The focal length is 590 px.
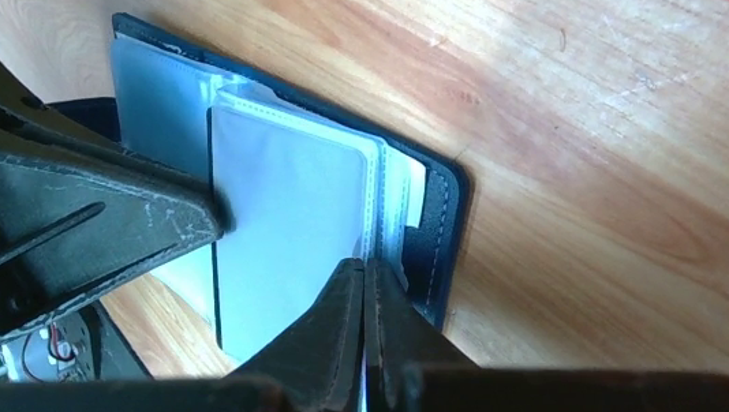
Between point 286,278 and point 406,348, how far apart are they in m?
0.090

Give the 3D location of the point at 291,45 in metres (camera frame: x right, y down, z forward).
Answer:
(-0.019, -0.042, 0.155)

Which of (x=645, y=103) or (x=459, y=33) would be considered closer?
(x=645, y=103)

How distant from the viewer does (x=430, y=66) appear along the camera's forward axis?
0.123 metres

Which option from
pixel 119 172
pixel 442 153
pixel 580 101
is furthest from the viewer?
pixel 119 172

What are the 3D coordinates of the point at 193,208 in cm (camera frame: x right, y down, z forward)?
(-5.0, 0.1, 17.0)

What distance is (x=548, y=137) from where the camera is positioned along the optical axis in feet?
0.353

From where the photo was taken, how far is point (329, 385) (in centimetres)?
7.3

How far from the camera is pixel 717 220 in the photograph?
0.297ft

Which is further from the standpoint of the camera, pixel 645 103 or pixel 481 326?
pixel 481 326

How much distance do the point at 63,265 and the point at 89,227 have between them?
18 millimetres

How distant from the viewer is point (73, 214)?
176 mm

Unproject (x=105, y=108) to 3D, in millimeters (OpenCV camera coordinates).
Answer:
(-103, -39, 233)

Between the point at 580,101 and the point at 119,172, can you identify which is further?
the point at 119,172

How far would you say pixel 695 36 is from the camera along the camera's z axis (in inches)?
3.34

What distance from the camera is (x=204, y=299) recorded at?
0.218 m

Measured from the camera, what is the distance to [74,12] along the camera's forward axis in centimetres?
26.0

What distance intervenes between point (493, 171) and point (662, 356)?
0.152 feet

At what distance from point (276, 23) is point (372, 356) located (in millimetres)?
103

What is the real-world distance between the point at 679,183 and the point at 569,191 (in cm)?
1.9

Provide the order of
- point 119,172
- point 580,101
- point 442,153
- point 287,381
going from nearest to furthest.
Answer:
point 287,381 < point 580,101 < point 442,153 < point 119,172

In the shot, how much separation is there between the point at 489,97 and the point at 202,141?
9.9cm

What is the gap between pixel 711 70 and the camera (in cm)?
8.5
